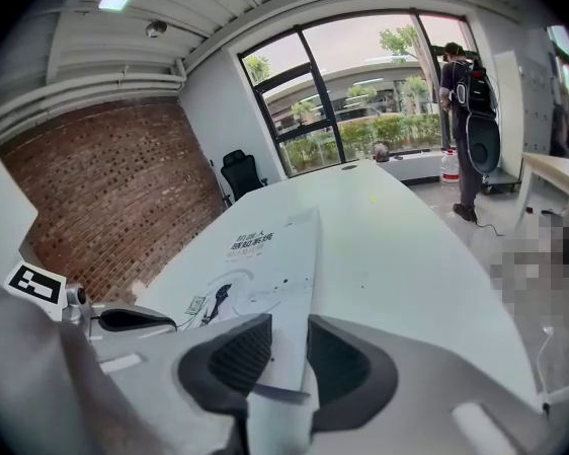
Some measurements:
Question: Is the spot at pixel (x=309, y=163) less than 100 cm from the camera? True or false?
Answer: false

Question: At what distance from the camera does the spot at pixel (x=172, y=149) appear? Round it.
Answer: 182 cm

Question: Could you estimate how far the spot at pixel (x=277, y=287) is from the camera? Round it.
Answer: 15 cm

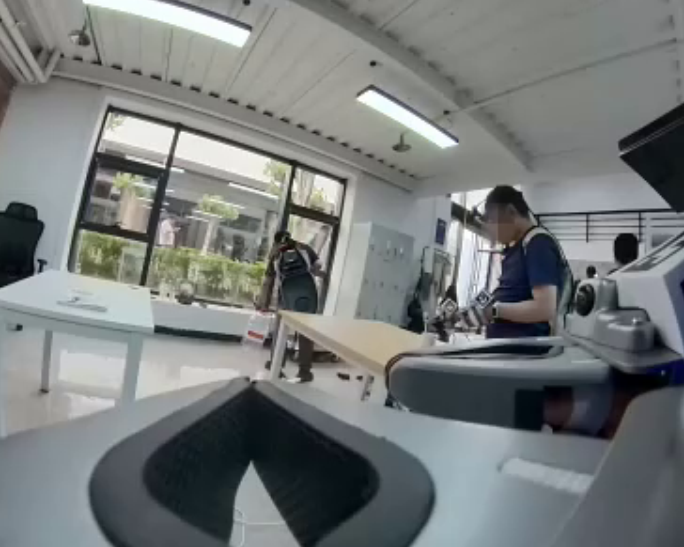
Question: Is the spot at pixel (x=279, y=371) less than 150 cm from the camera? True or false?
Answer: false

Question: At what distance from the camera does the spot at pixel (x=384, y=203) appear? Round it.
Answer: 461 cm

Question: Could you estimate how far the spot at pixel (x=301, y=10) is from the camera? Round it.
Answer: 140 cm

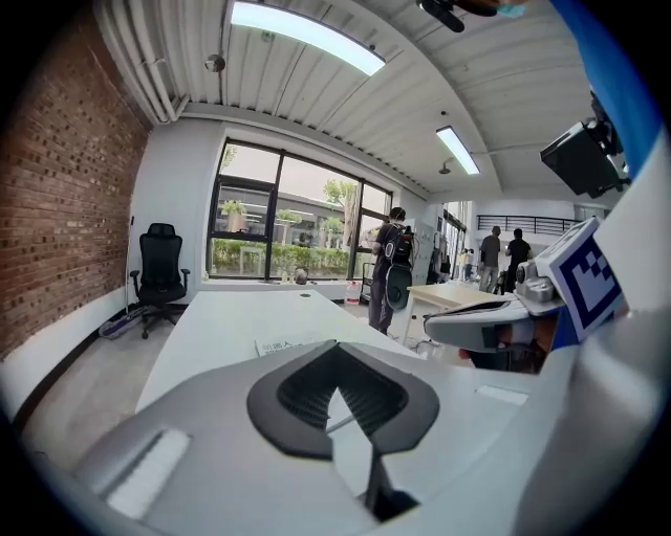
Question: Is the spot at pixel (x=256, y=343) less than 82 cm from the camera? True or false?
Answer: true

Question: At what distance from the camera does the spot at pixel (x=334, y=249) appear? Round it.
Answer: 305 cm

Question: Could you estimate how far the spot at pixel (x=350, y=235) is from the camera? Round it.
Answer: 317 cm

